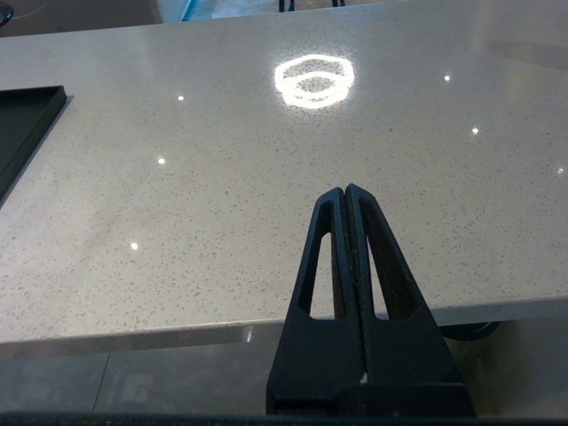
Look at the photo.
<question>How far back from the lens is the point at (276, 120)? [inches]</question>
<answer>18.4 inches</answer>
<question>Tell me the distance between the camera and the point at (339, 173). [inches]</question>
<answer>15.5 inches</answer>
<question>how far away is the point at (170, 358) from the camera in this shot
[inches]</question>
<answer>44.4 inches</answer>
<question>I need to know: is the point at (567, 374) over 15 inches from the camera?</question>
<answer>Yes</answer>
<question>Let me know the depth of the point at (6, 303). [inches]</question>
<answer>13.3 inches</answer>
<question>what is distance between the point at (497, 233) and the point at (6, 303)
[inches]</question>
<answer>16.9 inches</answer>
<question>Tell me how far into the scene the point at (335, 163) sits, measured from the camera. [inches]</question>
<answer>15.9 inches</answer>
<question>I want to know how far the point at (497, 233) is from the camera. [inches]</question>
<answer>12.7 inches</answer>
